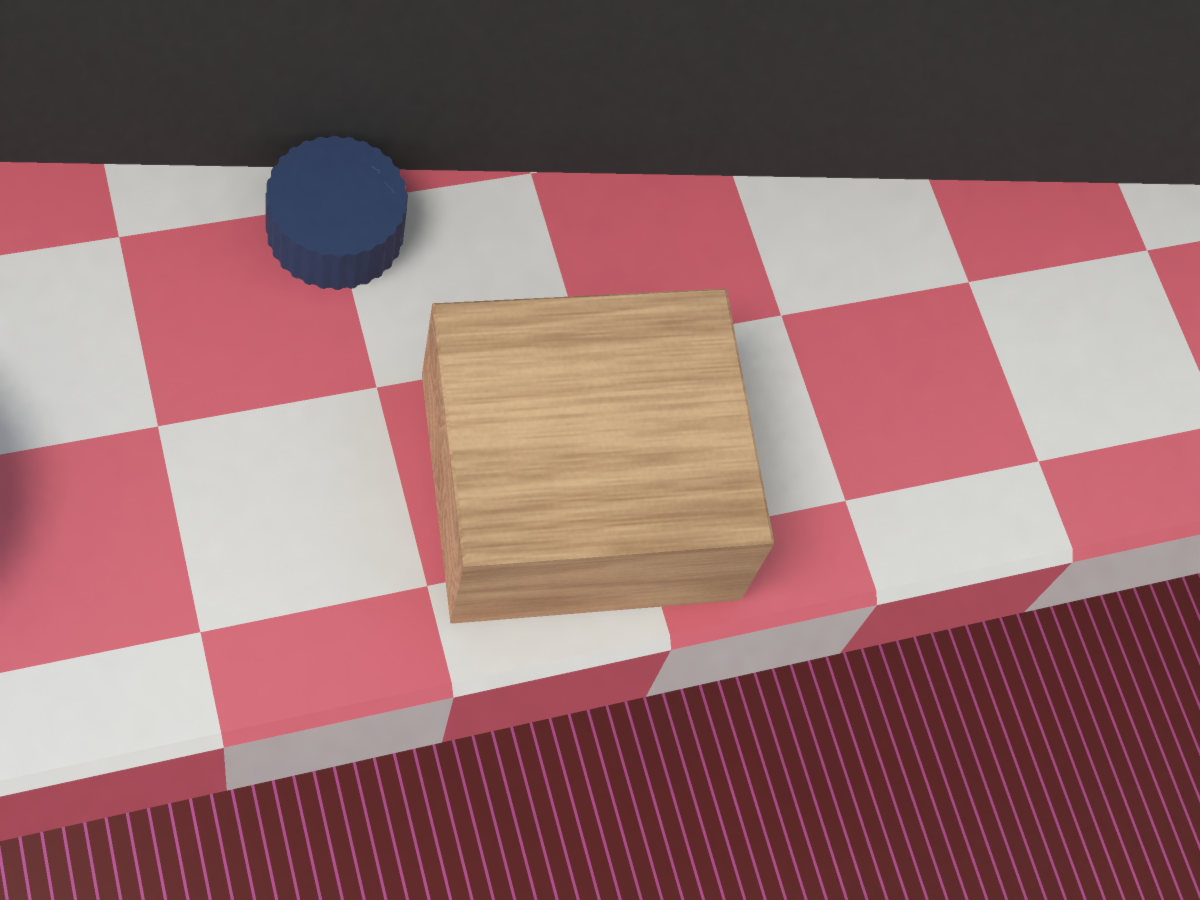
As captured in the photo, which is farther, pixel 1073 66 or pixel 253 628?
pixel 1073 66

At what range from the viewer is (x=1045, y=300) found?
0.39 m

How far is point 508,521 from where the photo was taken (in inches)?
12.57

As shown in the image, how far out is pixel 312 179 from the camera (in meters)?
0.36

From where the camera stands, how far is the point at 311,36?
0.34 m

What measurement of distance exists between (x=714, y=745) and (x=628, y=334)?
0.90 m

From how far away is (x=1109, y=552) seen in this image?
0.37 meters

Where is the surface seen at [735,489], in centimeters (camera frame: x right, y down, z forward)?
(2.2, 0.6, 32.8)

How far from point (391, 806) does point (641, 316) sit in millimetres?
871

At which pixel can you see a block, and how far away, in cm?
(592, 454), 32.6 cm

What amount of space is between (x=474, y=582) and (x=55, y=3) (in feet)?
0.38

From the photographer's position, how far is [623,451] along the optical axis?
0.33m

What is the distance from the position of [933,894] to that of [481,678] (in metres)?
0.92

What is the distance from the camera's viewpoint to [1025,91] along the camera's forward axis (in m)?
0.37

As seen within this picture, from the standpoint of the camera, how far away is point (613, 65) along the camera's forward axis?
35.1 cm

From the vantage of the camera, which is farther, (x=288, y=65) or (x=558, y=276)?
(x=558, y=276)

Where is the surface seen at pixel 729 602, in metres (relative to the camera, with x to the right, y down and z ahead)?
(0.023, 0.027, 0.349)
